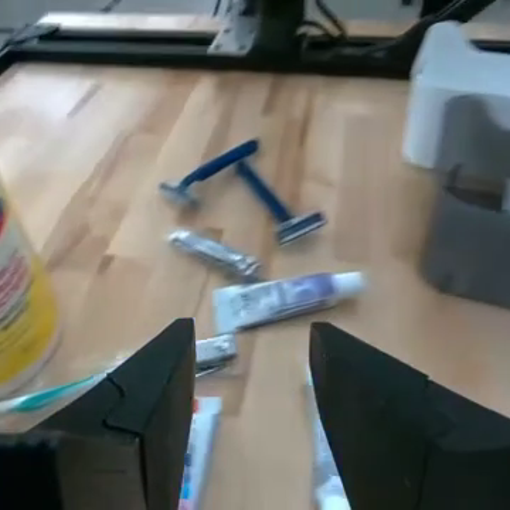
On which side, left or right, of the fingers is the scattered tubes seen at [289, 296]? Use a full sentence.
With the gripper as reference, the scattered tubes seen at [289, 296] sit to the right.
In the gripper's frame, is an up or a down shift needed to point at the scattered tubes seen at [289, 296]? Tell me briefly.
The gripper should go down.
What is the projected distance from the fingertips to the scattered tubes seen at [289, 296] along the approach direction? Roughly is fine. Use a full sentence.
Projected onto the approach axis, the distance from the fingertips to the scattered tubes seen at [289, 296] comes to 18 centimetres.
